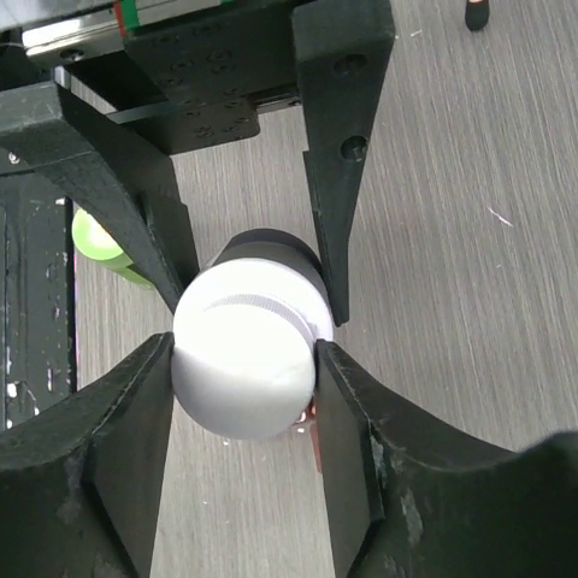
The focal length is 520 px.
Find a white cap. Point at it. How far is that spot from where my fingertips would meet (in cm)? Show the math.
Where the fingertips would meet: pixel (241, 349), depth ≈ 14.9 cm
White cap: pixel (254, 319), depth ≈ 13.6 cm
Forward = object depth − fingertip depth = 13.6 − 14.9 = -1.3 cm
Right of the fingertips ≈ 0.4 cm
Down from the fingertips ≈ -0.9 cm
Total distance = √(forward² + right² + down²) = √((-1.3)² + 0.4² + (-0.9)²) = 1.6 cm
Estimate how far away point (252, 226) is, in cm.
46.1
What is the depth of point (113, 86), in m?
0.158
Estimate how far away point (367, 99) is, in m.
0.132
